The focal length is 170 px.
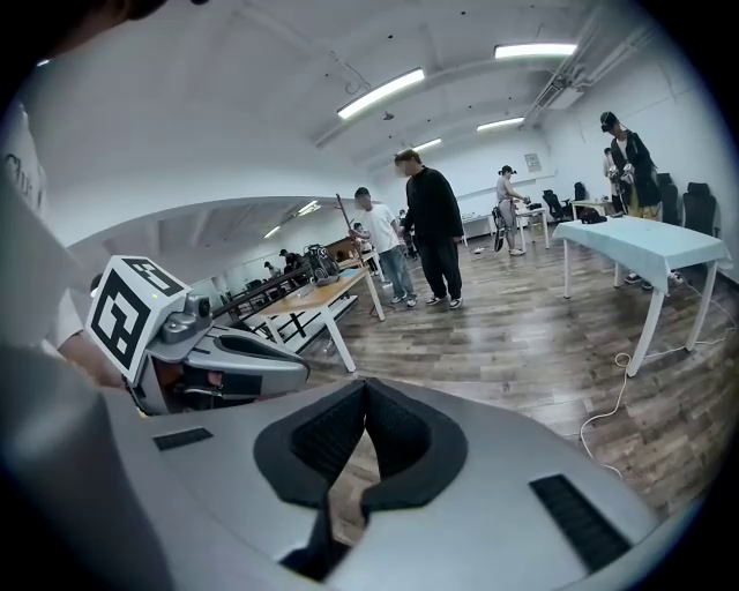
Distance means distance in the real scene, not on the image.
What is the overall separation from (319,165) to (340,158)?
3.386 feet

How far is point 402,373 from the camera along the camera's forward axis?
132.4 centimetres

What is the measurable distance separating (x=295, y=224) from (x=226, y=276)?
301.5 centimetres

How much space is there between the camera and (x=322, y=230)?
18.894 ft

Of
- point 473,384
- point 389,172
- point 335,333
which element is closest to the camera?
point 473,384

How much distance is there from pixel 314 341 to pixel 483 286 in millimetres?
2472

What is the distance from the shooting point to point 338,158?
3.741 m

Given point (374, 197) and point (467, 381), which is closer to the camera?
point (467, 381)

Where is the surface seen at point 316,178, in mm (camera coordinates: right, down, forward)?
(-1002, -2270, 3056)

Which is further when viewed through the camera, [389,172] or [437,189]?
[389,172]

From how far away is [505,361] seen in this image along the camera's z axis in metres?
1.011

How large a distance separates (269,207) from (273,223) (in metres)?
0.569

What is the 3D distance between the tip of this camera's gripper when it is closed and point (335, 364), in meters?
1.815

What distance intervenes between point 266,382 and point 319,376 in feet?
5.715

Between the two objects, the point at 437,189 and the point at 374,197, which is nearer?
the point at 437,189

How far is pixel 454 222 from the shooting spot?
5.250 ft

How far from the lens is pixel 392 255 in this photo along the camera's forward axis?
2372 mm

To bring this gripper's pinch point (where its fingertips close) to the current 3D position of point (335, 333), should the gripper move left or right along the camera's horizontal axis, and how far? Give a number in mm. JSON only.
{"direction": "left", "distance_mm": 261}

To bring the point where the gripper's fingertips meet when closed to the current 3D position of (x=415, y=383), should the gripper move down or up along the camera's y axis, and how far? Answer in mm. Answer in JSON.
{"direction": "down", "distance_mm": 627}

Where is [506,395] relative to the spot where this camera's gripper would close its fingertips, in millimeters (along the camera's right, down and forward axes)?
(847, 573, 689)

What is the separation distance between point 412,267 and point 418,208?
2807 mm

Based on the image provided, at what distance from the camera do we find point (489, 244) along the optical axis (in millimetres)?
4008

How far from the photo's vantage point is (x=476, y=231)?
4.969 metres

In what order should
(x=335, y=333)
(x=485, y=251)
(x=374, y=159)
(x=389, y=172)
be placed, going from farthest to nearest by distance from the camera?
(x=389, y=172) > (x=374, y=159) > (x=485, y=251) > (x=335, y=333)

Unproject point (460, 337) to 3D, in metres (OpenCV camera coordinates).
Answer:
(0.844, 0.416, 1.450)

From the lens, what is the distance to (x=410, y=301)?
95.53 inches

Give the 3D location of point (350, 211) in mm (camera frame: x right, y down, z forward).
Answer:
(-567, -2716, 5588)
